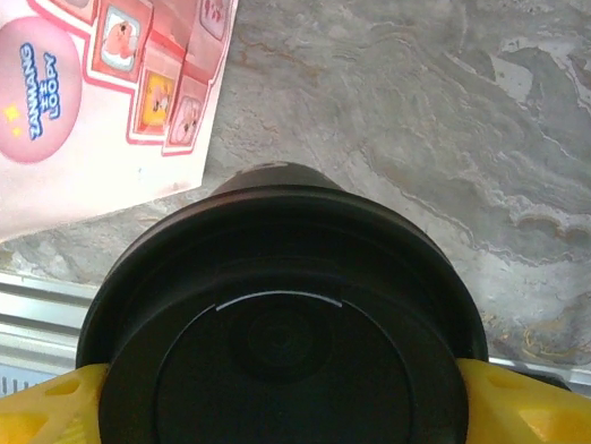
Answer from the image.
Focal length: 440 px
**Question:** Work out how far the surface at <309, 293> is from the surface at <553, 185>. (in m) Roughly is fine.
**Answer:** 0.30 metres

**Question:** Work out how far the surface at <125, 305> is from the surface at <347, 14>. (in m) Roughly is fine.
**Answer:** 0.28 metres

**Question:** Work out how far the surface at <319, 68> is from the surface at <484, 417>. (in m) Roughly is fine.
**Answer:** 0.27 metres

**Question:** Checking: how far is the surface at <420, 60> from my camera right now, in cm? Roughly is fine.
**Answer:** 31 centimetres

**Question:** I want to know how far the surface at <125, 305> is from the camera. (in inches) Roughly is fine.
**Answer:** 3 inches

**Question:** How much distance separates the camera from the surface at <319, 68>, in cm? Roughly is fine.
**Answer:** 31 centimetres

